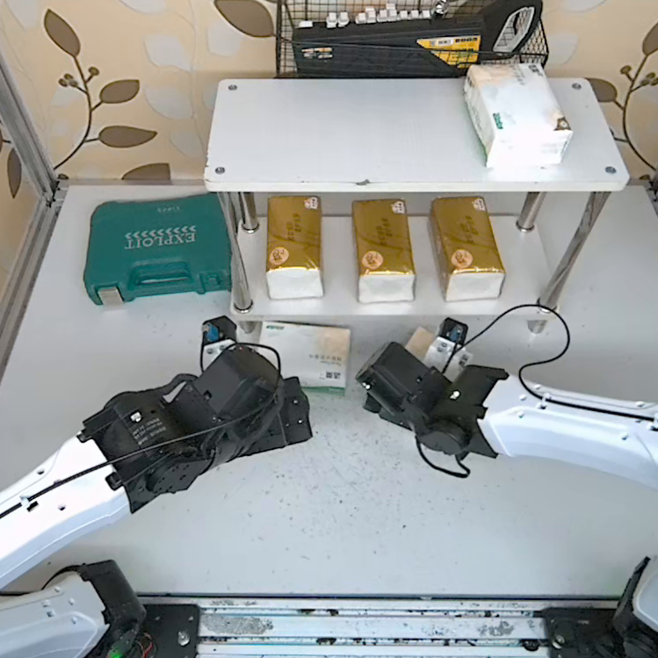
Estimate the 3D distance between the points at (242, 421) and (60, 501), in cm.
16.1
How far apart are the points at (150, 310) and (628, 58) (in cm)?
88.4
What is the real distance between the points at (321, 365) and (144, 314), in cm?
31.6
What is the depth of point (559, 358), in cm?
67.8
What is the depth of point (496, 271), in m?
0.937
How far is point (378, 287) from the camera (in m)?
0.951
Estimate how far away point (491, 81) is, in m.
0.781
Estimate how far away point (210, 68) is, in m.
1.063
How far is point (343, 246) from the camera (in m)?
1.060
